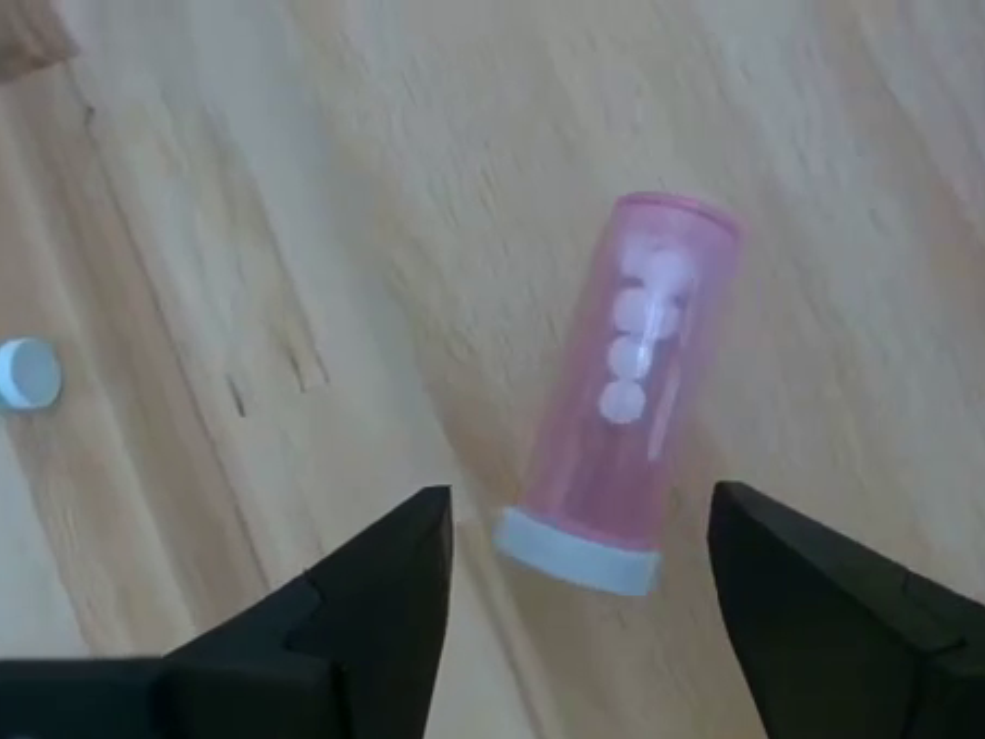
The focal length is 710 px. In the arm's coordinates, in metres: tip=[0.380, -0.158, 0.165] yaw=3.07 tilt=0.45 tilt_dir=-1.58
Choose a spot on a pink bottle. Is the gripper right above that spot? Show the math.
Pink bottle: at (583, 524)
Going straight down, the gripper lands at: (580, 508)
Error right in the picture ≈ 0.000 m
Error up in the picture ≈ -0.003 m
Picture right, in the arm's axes = (cos(yaw), sin(yaw)) = (cos(3.07), sin(3.07)) = (-0.997, 0.072)
Picture up, in the arm's axes = (-sin(yaw), cos(yaw)) = (-0.072, -0.997)
Move = error right · picture right + error up · picture up = 0.000 · (-0.997, 0.072) + (-0.003) · (-0.072, -0.997) = (0.000, 0.003) m
New position = tip + move = (0.380, -0.158) + (0.000, 0.003) = (0.380, -0.155) m
Length of the move = √(0.000² + 0.003²) = 0.003 m
Lined up (within 0.02 m)? 0.003 < 0.02, so yes
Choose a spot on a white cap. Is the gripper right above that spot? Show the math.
White cap: at (27, 377)
Going straight down, the gripper lands at: (580, 508)
Error right in the picture ≈ -0.201 m
Error up in the picture ≈ 0.040 m
Picture right, in the arm's axes = (cos(yaw), sin(yaw)) = (cos(3.07), sin(3.07)) = (-0.997, 0.072)
Picture up, in the arm's axes = (-sin(yaw), cos(yaw)) = (-0.072, -0.997)
Move = error right · picture right + error up · picture up = -0.201 · (-0.997, 0.072) + 0.040 · (-0.072, -0.997) = (0.198, -0.054) m
New position = tip + move = (0.380, -0.158) + (0.198, -0.054) = (0.578, -0.212) m
Length of the move = √(0.198² + (-0.054)²) = 0.205 m
Lined up (within 0.02 m)? 0.205 ≥ 0.02, so no
